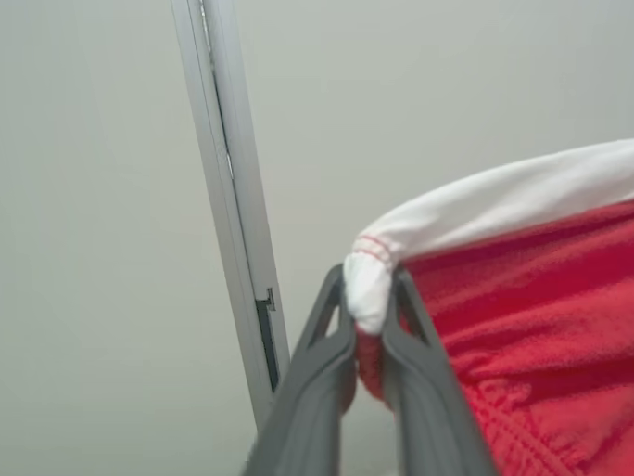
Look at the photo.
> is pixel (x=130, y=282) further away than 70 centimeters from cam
no
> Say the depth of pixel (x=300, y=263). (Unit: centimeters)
64.9 centimeters
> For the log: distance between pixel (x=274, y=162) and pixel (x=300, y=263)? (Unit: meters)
0.142 meters
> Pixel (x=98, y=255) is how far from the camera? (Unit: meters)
0.574 meters
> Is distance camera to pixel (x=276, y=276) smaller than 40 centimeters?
no
